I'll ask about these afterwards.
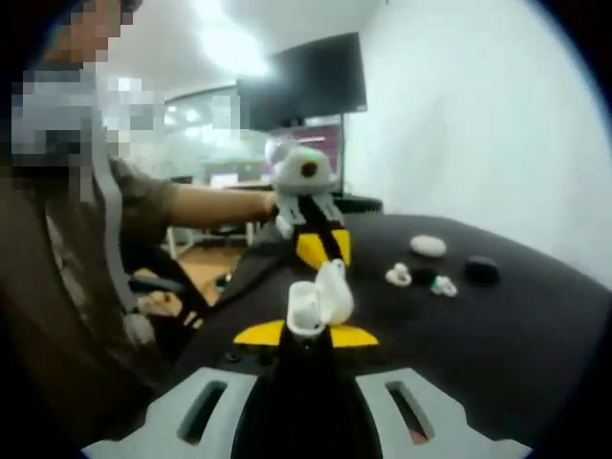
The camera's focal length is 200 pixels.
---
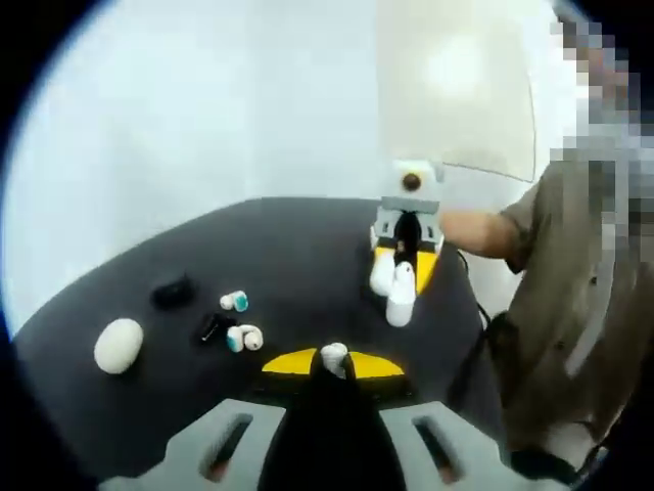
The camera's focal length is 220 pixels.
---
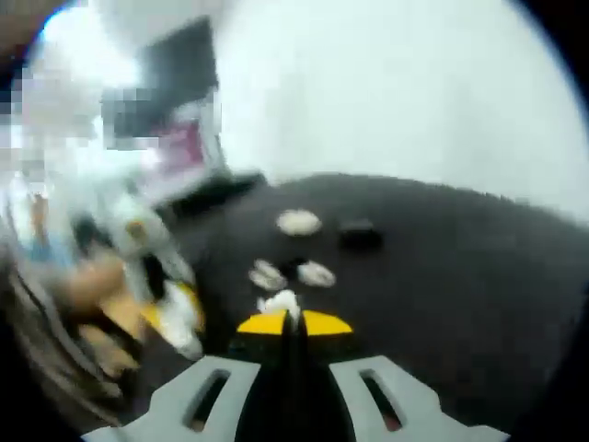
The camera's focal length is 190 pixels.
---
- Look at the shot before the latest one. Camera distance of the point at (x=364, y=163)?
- 0.696 m
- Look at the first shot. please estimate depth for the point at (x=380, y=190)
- 1.338 m
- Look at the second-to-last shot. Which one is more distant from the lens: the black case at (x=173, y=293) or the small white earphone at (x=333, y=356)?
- The black case
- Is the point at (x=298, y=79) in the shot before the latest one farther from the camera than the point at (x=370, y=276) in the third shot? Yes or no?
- Yes
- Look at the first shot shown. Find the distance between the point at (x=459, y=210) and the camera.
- 0.612 m
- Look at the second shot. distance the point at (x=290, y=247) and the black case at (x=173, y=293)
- 0.190 m
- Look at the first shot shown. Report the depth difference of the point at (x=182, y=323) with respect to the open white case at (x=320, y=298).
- 0.262 m
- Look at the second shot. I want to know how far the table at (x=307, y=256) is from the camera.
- 0.301 m
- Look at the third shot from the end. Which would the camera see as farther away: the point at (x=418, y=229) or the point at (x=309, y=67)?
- The point at (x=309, y=67)
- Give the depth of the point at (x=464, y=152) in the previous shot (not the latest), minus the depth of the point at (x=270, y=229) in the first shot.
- 0.104 m
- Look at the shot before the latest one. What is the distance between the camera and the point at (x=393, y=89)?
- 0.549 m
